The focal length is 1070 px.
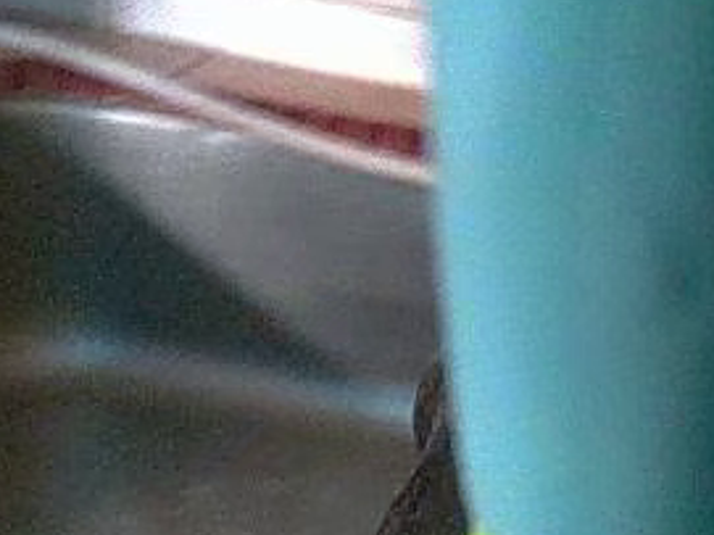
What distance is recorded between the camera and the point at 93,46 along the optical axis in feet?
1.803

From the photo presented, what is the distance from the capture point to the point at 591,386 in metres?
0.045

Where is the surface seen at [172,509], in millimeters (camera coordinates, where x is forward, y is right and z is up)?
(466, -79, -105)

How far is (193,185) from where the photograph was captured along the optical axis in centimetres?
50.3

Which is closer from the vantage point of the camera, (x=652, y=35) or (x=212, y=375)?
(x=652, y=35)

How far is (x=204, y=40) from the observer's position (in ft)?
1.868

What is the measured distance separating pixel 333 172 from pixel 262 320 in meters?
0.086

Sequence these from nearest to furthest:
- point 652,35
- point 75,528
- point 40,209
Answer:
point 652,35 → point 75,528 → point 40,209

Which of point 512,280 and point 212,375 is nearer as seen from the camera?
point 512,280

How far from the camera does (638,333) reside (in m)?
0.044

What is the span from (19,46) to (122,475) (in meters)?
0.208

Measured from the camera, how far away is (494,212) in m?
0.045

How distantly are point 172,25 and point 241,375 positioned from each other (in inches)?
7.46

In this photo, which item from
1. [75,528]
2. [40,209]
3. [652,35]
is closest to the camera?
[652,35]

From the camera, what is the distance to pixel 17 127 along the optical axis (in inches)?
19.73

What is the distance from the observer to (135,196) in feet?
1.679

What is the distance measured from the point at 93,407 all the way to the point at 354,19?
0.231 metres

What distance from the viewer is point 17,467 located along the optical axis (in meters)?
0.484

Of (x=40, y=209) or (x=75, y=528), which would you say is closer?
(x=75, y=528)

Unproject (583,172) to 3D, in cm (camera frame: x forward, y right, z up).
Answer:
(4.2, 0.9, 0.4)

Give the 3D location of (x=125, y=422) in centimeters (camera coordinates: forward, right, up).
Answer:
(51.1, -10.8, -7.3)

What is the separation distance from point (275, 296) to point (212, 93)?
0.100m
